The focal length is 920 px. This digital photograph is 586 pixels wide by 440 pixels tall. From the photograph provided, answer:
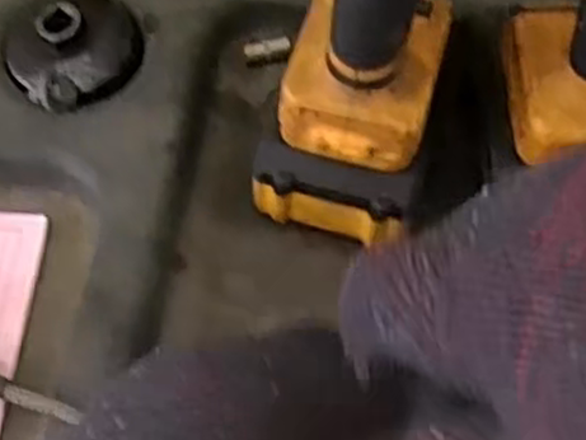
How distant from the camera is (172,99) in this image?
0.465 meters

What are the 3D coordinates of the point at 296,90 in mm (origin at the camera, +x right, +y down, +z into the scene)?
(1, -54, 395)

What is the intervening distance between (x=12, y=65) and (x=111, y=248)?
12.1 cm

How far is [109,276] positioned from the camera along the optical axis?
412 mm

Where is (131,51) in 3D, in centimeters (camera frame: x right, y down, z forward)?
(-8.4, -8.7, 47.9)

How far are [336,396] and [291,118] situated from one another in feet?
0.502

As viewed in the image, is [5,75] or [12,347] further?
[5,75]

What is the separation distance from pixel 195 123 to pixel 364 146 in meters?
0.114

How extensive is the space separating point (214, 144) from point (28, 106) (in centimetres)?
9.9

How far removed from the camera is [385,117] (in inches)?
15.37

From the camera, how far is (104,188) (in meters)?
0.442

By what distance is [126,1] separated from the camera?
49.2 cm

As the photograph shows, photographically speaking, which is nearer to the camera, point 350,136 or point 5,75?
point 350,136

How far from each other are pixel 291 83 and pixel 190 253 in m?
0.105

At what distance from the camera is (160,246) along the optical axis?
0.429 metres

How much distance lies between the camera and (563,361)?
0.542 feet

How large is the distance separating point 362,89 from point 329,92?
0.014 metres

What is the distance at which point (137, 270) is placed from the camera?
0.417 metres

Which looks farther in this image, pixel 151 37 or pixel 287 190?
pixel 151 37

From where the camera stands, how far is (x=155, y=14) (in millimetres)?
493

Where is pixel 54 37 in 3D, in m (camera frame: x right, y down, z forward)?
(-0.120, -0.091, 0.458)
